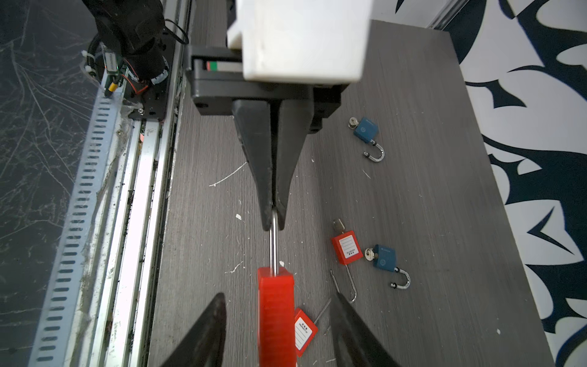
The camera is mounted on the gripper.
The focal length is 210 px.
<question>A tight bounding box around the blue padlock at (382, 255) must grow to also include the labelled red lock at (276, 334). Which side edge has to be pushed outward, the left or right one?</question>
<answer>left</answer>
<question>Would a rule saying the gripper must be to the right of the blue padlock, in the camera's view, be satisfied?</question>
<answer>no</answer>
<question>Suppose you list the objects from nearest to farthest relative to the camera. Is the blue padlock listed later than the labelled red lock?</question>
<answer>yes</answer>
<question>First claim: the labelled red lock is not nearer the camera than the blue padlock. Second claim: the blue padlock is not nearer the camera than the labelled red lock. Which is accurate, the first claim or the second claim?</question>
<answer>the second claim</answer>
